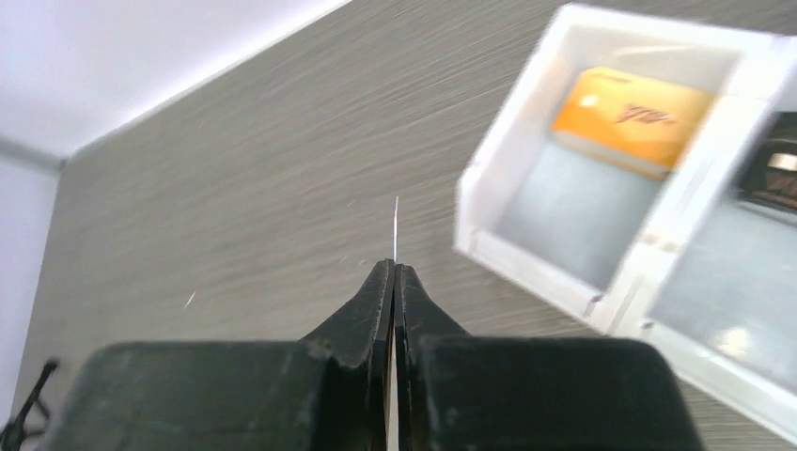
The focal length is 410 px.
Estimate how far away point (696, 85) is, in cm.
26.0
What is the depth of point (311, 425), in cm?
3.4
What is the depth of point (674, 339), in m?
0.225
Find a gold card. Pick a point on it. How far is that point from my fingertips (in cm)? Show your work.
Where the fingertips would meet: at (392, 273), depth ≈ 14.9 cm
Gold card: at (629, 117), depth ≈ 27.9 cm
Forward = object depth - fingertip depth = 27.9 - 14.9 = 13.0 cm
Right of the fingertips ≈ 16.1 cm
Down from the fingertips ≈ -9.2 cm
Total distance = √(forward² + right² + down²) = √(13.0² + 16.1² + (-9.2)²) = 22.6 cm
